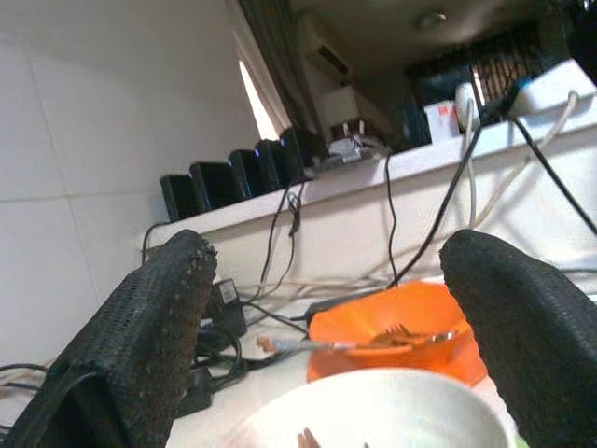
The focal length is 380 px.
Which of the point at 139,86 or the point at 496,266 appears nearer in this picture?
the point at 496,266

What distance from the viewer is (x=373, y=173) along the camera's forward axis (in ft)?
1.95

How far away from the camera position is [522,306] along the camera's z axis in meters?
0.07

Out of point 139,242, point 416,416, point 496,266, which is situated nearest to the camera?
point 496,266

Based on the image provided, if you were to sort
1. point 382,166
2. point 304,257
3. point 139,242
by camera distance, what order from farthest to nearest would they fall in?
point 139,242 > point 304,257 > point 382,166

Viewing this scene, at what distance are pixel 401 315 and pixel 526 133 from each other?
278 millimetres

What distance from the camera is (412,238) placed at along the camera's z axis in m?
0.60

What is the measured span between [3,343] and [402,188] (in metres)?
0.64

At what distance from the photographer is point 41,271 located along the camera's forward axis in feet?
2.04

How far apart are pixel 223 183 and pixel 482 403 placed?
2.244ft

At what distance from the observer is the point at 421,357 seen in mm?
345

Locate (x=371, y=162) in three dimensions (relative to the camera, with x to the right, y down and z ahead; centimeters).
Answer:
(10.9, -9.5, 58.9)

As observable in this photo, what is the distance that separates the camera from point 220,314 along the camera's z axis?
0.65m

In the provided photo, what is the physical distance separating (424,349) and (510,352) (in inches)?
11.15

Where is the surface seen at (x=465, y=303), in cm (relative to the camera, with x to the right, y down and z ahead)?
(4.1, 2.0, 9.4)

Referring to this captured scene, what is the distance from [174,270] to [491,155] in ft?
1.83

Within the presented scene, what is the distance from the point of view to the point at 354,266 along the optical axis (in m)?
0.65

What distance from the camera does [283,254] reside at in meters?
0.71

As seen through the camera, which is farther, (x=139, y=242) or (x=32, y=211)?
(x=139, y=242)

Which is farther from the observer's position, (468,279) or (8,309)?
(8,309)

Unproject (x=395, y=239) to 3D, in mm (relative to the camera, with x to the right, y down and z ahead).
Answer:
(152, 26, 613)

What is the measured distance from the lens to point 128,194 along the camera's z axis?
2.679ft

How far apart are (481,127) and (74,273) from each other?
71.0cm
